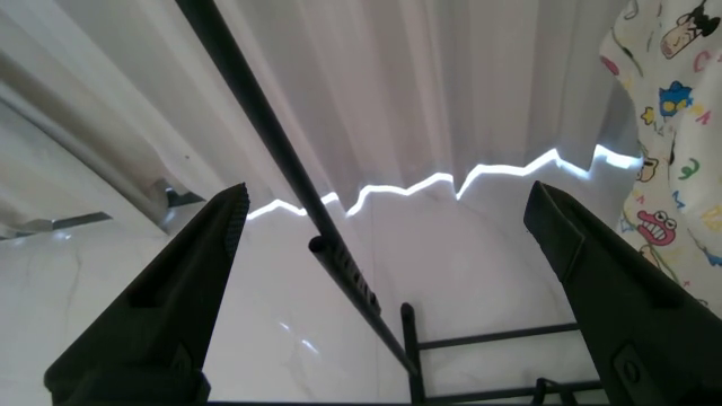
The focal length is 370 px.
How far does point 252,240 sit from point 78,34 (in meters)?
0.78

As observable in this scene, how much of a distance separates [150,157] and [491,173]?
3.988ft

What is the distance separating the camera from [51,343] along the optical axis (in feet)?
4.37

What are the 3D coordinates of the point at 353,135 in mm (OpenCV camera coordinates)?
(-16, -213, 1136)

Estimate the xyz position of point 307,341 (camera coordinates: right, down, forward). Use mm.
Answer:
(-157, 416, 1118)

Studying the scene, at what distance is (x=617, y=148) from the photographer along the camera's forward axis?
3.802 feet

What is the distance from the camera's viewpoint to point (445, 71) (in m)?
0.95

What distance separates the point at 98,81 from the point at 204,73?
0.950 ft

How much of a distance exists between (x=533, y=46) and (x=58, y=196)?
1743mm

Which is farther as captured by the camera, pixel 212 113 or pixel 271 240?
pixel 271 240

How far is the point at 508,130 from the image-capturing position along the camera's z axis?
1.11 metres

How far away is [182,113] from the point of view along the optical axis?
1.04 metres

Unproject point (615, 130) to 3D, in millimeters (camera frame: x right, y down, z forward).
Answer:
(784, -229, 1110)

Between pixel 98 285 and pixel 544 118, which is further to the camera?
pixel 98 285

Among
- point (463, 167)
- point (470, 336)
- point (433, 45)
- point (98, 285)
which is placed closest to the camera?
point (433, 45)

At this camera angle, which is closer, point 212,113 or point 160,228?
point 212,113

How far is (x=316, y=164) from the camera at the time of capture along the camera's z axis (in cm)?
119.4

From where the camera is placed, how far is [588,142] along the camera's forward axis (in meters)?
1.12

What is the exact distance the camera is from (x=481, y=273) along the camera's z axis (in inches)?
43.36

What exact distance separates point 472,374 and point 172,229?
1.24 meters

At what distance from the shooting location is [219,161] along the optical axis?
121.0 centimetres

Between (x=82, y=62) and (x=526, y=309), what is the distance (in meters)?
1.34

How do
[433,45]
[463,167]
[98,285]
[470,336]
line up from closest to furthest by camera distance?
[433,45] → [470,336] → [463,167] → [98,285]
